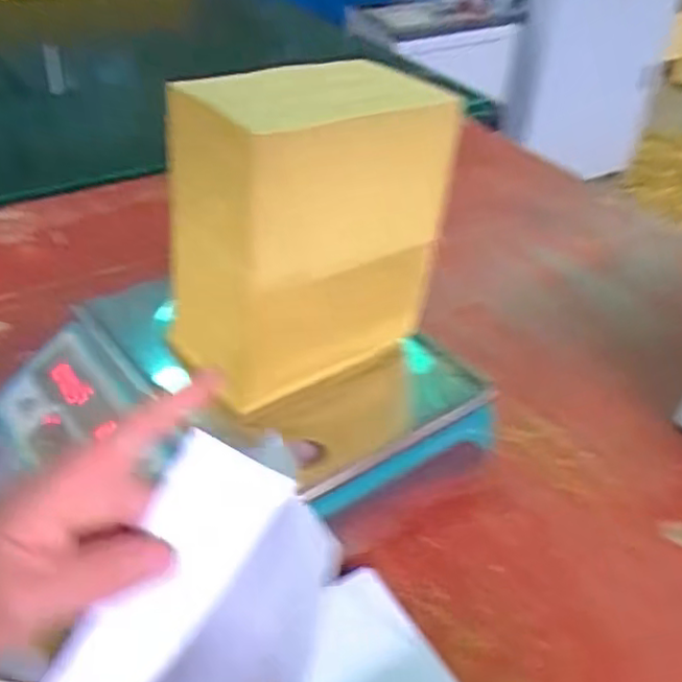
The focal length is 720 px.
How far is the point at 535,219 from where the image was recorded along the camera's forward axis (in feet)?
3.46

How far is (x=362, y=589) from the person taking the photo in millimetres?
503

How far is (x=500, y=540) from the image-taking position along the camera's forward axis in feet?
1.88

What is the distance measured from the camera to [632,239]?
103.7 cm

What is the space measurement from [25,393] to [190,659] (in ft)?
1.18

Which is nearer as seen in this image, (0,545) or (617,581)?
(0,545)

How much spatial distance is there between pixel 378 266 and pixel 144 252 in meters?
0.41

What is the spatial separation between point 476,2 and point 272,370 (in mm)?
2295

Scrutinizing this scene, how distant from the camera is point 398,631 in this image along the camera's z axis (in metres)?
0.49

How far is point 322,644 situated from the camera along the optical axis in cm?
47.6

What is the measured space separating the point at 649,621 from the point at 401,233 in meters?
0.33

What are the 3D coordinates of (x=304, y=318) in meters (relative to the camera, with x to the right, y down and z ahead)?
(-0.026, -0.017, 0.521)

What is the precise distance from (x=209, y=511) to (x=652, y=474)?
466 millimetres

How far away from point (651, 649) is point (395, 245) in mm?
334

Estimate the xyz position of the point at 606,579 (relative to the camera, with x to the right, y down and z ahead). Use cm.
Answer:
(20.2, 18.1, 54.9)

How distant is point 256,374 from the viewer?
52.0cm

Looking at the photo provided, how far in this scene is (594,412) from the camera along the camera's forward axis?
2.353 feet

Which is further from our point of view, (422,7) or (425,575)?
(422,7)

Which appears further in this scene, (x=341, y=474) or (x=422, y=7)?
(x=422, y=7)

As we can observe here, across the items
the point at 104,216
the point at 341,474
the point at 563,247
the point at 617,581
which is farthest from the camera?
the point at 563,247

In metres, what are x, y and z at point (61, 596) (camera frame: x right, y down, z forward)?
(-0.108, 0.099, 0.279)

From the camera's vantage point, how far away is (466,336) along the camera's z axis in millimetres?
839

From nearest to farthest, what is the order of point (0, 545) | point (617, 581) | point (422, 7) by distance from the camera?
point (0, 545) → point (617, 581) → point (422, 7)
